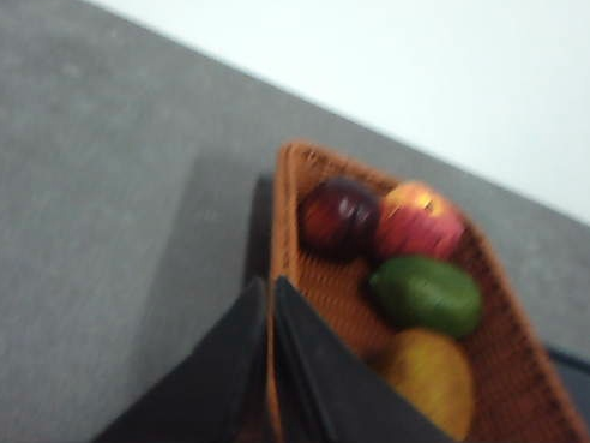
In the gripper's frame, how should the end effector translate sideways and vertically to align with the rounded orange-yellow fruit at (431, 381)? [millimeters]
To center the rounded orange-yellow fruit at (431, 381) on the tool axis, the gripper moves 85mm right and 141mm down.
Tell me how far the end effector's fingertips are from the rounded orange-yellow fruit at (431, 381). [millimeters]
The rounded orange-yellow fruit at (431, 381) lies roughly 209mm from the fingertips.
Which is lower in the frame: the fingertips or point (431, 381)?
In the frame, point (431, 381) appears lower than the fingertips.
